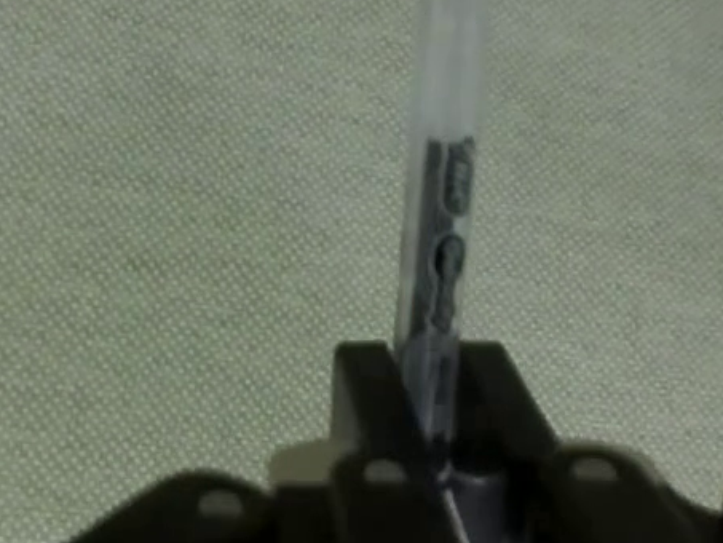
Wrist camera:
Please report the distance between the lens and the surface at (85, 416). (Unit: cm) Roughly 30.0 centimeters.
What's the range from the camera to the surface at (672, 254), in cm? Roughly 37.3 centimeters.
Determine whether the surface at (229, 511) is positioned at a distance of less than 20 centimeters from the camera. Yes.
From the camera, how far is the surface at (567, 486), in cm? Roughly 12.9 centimeters.
